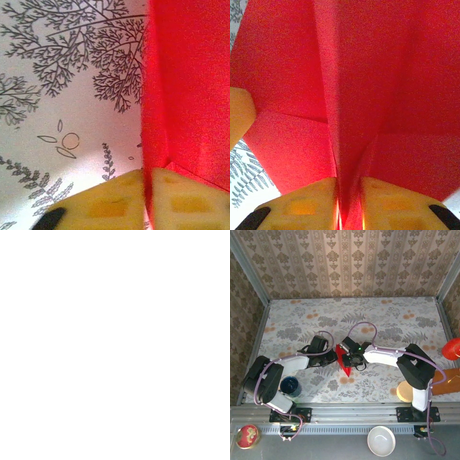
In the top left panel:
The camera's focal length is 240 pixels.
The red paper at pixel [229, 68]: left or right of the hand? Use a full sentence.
Relative to my fingers, the red paper at pixel [229, 68] is on my right.
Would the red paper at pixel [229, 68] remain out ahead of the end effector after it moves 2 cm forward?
yes
